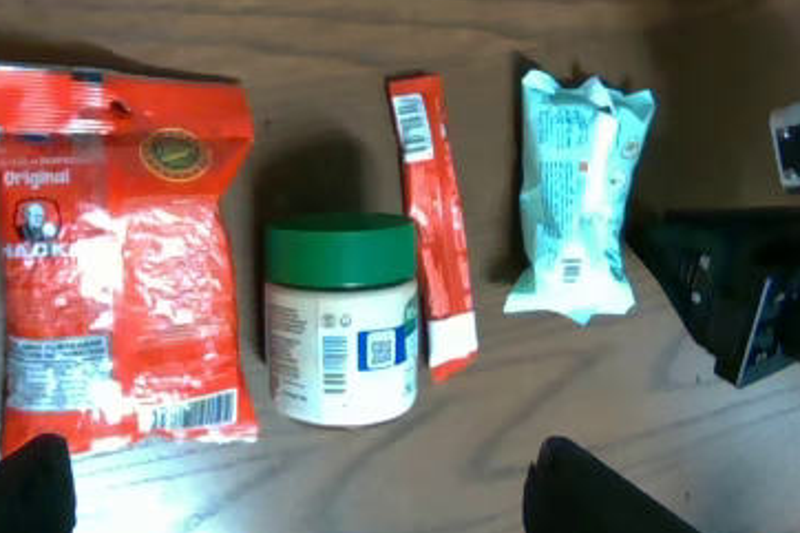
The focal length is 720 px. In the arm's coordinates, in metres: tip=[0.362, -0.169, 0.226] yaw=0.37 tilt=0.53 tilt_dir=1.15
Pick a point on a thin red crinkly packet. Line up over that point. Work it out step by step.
Thin red crinkly packet: at (109, 147)
Going straight down, the gripper lands at: (93, 264)
Gap right in the image ≈ 0.007 m
Gap up in the image ≈ 0.046 m
Image right, in the arm's axes = (cos(yaw), sin(yaw)) = (cos(0.37), sin(0.37)) = (0.932, 0.362)
Image up, in the arm's axes = (-sin(yaw), cos(yaw)) = (-0.362, 0.932)
Move = gap right × image right + gap up × image up = 0.007 × (0.932, 0.362) + 0.046 × (-0.362, 0.932) = (-0.010, 0.045) m
Target = tip + move = (0.362, -0.169) + (-0.010, 0.045) = (0.352, -0.124) m
Distance to move = √((-0.010)² + 0.045²) = 0.046 m
Lined up to begin with (within 0.02 m)? 0.046 ≥ 0.02, so no
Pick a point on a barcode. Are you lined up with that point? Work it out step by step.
Barcode: at (414, 133)
Going straight down, the gripper lands at: (93, 264)
Gap right in the image ≈ 0.158 m
Gap up in the image ≈ 0.054 m
Image right, in the arm's axes = (cos(yaw), sin(yaw)) = (cos(0.37), sin(0.37)) = (0.932, 0.362)
Image up, in the arm's axes = (-sin(yaw), cos(yaw)) = (-0.362, 0.932)
Move = gap right × image right + gap up × image up = 0.158 × (0.932, 0.362) + 0.054 × (-0.362, 0.932) = (0.128, 0.108) m
Target = tip + move = (0.362, -0.169) + (0.128, 0.108) = (0.490, -0.061) m
Distance to move = √(0.128² + 0.108²) = 0.167 m
Lined up (within 0.02 m)? 0.167 ≥ 0.02, so no
